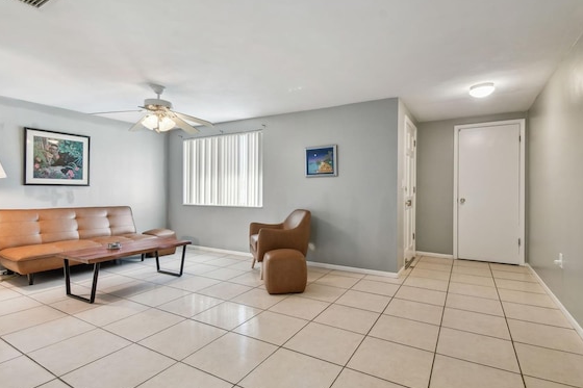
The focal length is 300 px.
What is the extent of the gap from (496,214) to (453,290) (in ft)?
6.66

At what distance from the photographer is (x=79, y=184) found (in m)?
4.89

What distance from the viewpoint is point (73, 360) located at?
2.04 m

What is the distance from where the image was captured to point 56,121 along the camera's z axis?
463cm

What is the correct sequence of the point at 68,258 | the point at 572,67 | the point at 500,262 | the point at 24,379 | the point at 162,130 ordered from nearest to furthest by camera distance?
the point at 24,379
the point at 572,67
the point at 68,258
the point at 162,130
the point at 500,262

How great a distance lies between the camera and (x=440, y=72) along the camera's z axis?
309 centimetres

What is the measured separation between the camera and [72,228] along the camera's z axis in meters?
4.51

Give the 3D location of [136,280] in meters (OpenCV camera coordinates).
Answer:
(-2.00, 1.12, 3.88)

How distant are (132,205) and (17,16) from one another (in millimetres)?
3968

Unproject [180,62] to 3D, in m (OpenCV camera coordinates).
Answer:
(-1.09, -1.30, 2.94)

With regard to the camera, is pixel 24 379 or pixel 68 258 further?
pixel 68 258

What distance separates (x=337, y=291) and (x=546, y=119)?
3.13 m

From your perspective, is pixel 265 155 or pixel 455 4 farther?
pixel 265 155

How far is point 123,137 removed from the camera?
5480 mm

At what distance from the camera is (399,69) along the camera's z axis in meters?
3.02

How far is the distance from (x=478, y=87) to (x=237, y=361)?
3760 millimetres

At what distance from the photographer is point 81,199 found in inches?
195

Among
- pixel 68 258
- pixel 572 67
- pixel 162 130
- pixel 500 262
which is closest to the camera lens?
pixel 572 67

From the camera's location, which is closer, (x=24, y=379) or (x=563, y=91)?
(x=24, y=379)

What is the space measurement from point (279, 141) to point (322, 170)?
936 mm

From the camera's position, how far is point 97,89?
374cm

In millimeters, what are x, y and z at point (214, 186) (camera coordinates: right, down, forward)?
(-1446, -141, 5653)

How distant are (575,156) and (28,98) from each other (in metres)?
6.31
